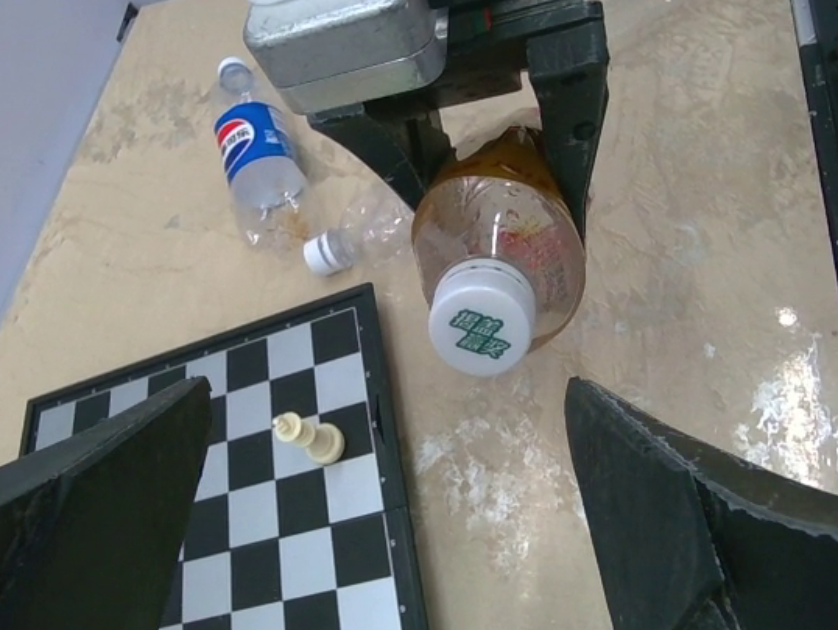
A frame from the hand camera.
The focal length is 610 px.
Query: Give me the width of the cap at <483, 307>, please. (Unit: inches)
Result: 1.1
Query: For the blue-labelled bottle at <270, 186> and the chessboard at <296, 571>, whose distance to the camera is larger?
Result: blue-labelled bottle
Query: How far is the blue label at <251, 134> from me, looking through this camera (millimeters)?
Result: 500
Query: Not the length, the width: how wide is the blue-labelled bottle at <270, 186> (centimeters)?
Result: 5.7
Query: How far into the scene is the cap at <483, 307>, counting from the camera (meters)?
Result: 0.167
